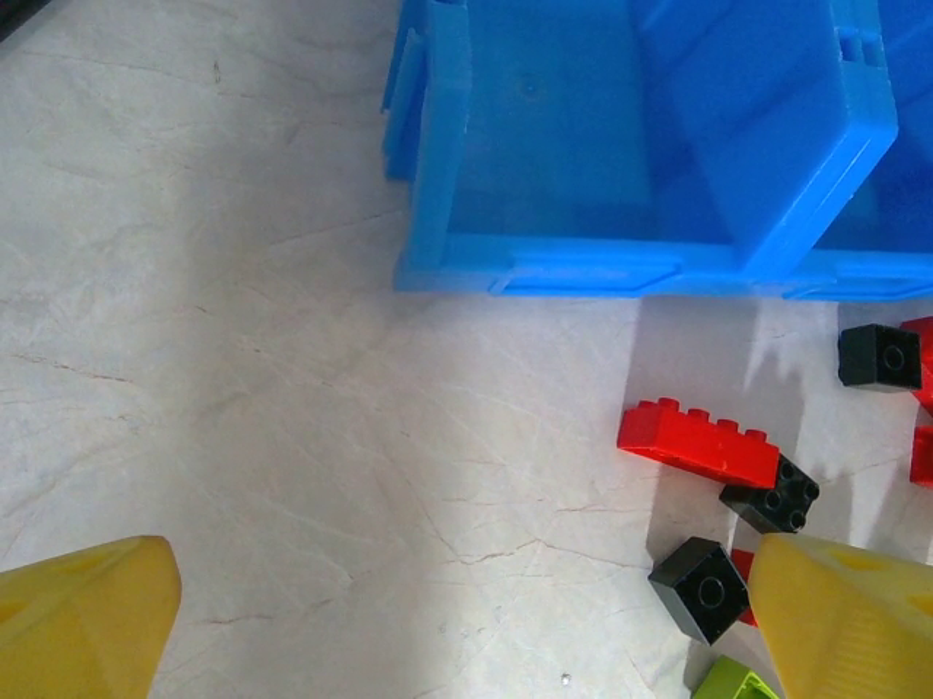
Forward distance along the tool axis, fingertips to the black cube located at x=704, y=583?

Approximately 4.4 inches

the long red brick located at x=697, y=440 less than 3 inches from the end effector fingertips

No

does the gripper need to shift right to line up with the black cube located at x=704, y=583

Yes

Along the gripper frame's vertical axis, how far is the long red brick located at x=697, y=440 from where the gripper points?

2.8 inches down

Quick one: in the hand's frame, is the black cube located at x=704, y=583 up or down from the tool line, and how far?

5.0 inches down

